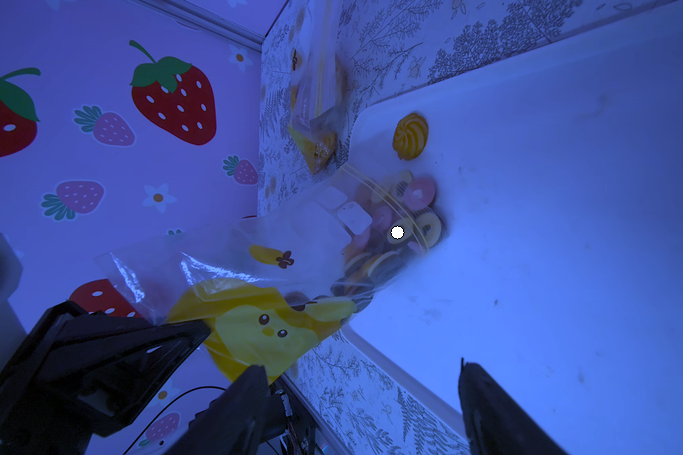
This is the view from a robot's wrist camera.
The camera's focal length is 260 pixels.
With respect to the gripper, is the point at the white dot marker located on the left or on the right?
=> right
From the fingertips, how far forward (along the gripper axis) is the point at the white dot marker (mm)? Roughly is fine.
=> 141mm
